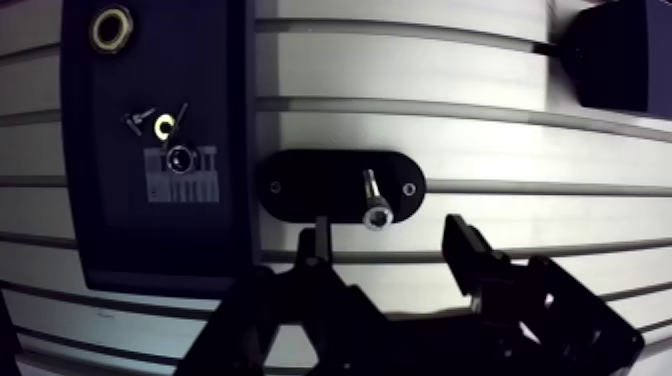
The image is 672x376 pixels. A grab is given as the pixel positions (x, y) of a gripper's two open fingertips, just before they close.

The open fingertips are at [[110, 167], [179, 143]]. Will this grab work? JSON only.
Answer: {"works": false, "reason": "finger_hits_object"}

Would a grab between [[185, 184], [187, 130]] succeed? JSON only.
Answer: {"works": true}

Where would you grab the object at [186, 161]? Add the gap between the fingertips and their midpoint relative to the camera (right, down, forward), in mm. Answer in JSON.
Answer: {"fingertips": [[174, 128], [197, 187]], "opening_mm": 40, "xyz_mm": [-85, -21, 229]}

